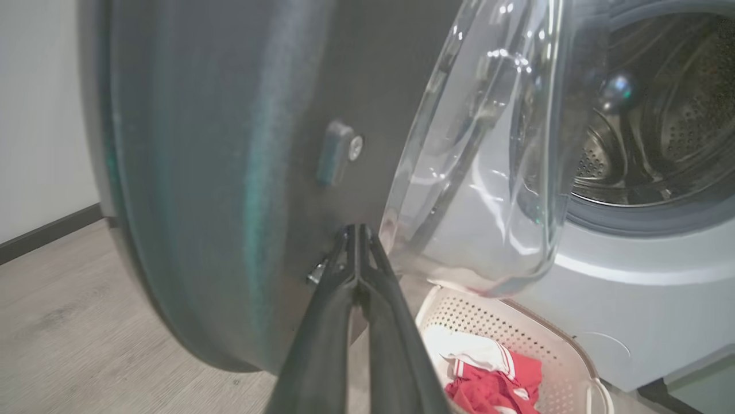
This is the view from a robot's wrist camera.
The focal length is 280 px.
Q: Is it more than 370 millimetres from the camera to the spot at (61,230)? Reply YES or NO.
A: YES
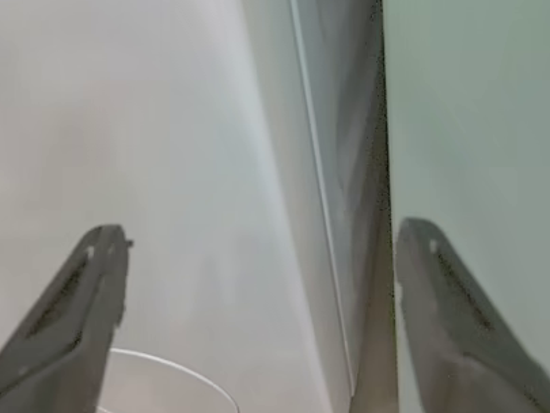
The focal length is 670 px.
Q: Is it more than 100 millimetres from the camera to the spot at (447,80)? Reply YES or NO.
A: YES
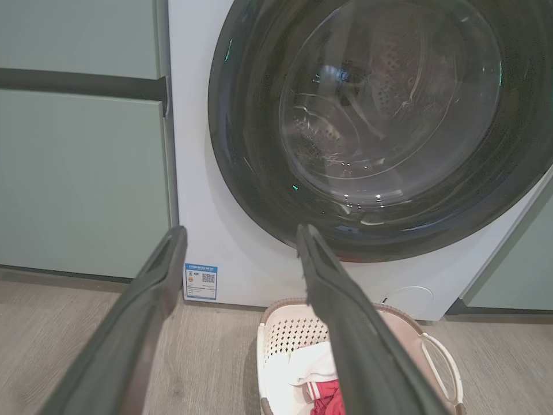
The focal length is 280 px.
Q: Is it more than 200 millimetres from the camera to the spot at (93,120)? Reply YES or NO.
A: YES
